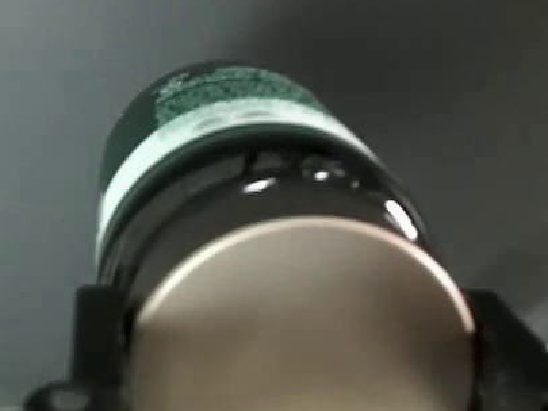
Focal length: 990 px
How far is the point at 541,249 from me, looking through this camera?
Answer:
399 mm
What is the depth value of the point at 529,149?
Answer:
389 mm
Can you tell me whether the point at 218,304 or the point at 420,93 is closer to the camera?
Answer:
the point at 218,304
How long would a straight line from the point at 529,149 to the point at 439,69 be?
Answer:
46 mm
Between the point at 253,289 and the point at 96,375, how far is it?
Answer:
37 mm
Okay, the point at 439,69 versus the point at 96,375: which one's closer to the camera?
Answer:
the point at 96,375
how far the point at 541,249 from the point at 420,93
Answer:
77 mm
